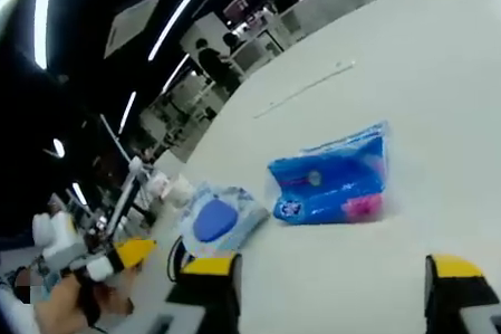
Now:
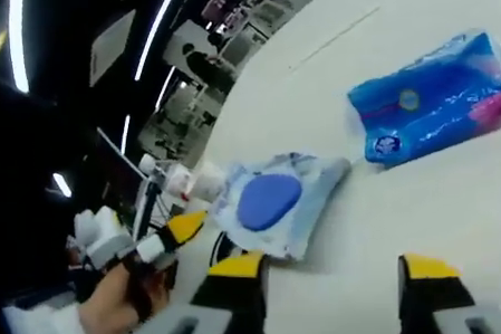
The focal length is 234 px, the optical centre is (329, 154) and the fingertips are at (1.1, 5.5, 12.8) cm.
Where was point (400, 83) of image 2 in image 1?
[310, 164]
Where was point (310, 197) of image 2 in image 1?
[238, 229]
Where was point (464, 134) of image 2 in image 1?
[341, 218]
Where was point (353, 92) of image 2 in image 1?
[273, 165]
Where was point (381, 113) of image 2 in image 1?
[293, 183]
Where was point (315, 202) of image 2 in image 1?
[239, 235]
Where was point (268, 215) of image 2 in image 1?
[210, 233]
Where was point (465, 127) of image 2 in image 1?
[340, 215]
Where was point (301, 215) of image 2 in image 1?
[229, 241]
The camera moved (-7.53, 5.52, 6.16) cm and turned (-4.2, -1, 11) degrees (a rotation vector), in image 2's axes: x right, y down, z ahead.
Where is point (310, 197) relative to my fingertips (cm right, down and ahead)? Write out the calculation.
In image 1: (238, 229)
Lens distortion: too large to triangulate
Depth ≈ 20.7 cm
Right of the camera = (x - centre x) × depth / focal length = (310 - 329) × 20.7 / 234 = -1.7 cm
Down from the camera = (y - centre y) × depth / focal length = (197 - 154) × 20.7 / 234 = 3.8 cm
Offset = (right, down, depth) - fingertips = (-1.7, 3.8, 20.7) - (1.1, 5.5, 12.8) = (-2.8, -1.7, 7.9) cm
Would the fingertips close on that exact spot? no
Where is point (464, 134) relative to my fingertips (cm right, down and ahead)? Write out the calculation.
In image 1: (341, 218)
Lens distortion: too large to triangulate
Depth ≈ 15.0 cm
Right of the camera ≈ 9.8 cm
Down from the camera ≈ -1.4 cm
Offset = (right, down, depth) - fingertips = (9.8, -1.4, 15.0) - (1.1, 5.5, 12.8) = (8.7, -6.9, 2.2) cm
Would the fingertips close on that exact spot? no
